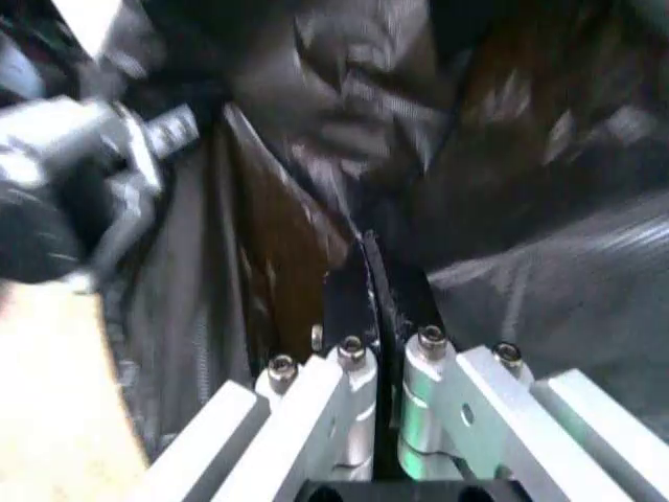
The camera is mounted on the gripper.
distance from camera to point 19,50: 0.646m
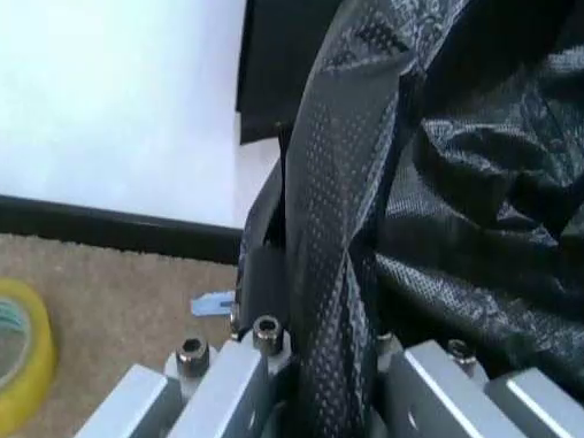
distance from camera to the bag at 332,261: 0.087m
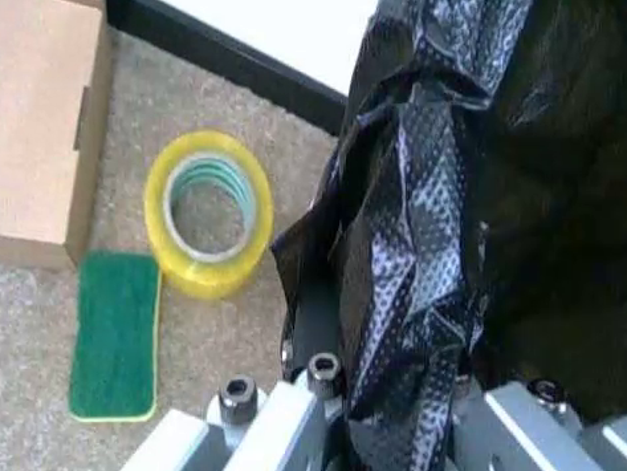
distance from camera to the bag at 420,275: 0.087m
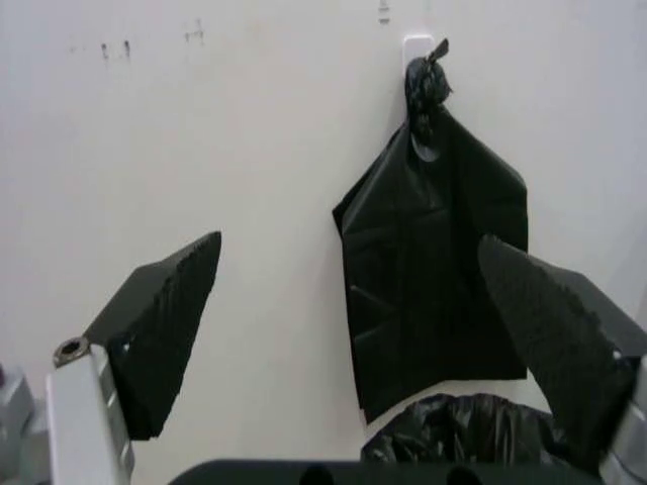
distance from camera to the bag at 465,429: 0.426m
